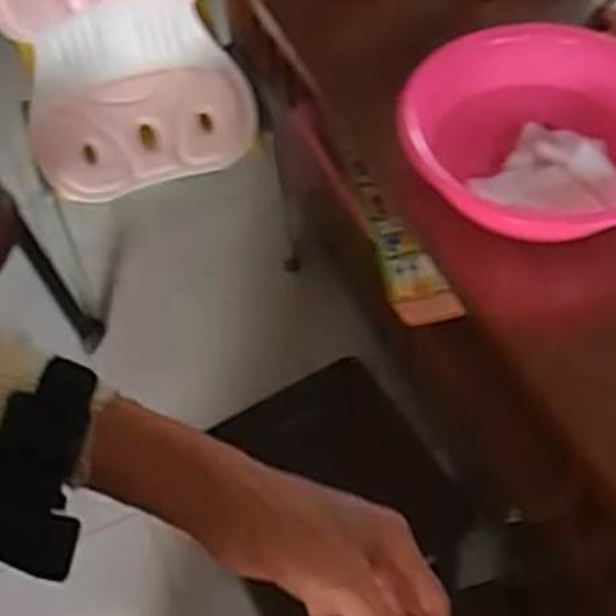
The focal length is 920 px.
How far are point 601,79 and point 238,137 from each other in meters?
0.591

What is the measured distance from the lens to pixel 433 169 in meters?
0.940

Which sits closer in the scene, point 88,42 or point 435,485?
point 435,485

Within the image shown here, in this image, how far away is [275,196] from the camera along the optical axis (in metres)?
1.591

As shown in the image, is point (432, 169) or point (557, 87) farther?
point (557, 87)

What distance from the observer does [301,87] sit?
141.1 centimetres

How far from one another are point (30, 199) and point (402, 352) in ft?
2.732

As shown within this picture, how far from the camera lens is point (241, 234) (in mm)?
1692

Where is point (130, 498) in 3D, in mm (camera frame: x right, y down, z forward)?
(-82, 87, 418)

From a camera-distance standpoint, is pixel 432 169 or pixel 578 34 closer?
pixel 432 169

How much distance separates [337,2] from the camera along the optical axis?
1.390 meters

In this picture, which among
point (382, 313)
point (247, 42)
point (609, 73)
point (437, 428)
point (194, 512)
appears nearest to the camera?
point (194, 512)

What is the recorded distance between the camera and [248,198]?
5.263ft

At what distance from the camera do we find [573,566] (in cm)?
105.6

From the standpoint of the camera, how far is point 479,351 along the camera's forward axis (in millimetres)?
1216

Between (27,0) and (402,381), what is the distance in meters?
0.768

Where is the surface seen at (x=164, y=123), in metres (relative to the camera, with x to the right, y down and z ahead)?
(-0.232, -0.297, 1.452)

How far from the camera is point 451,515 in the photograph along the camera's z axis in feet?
4.090

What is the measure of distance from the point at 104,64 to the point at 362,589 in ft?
4.311

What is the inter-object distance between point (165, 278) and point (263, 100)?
45.7cm

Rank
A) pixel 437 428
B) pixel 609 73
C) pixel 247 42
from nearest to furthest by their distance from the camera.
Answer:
1. pixel 609 73
2. pixel 437 428
3. pixel 247 42

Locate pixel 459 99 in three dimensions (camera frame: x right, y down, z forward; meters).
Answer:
(0.186, -0.258, 1.140)

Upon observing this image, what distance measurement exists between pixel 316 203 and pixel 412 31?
36.1cm
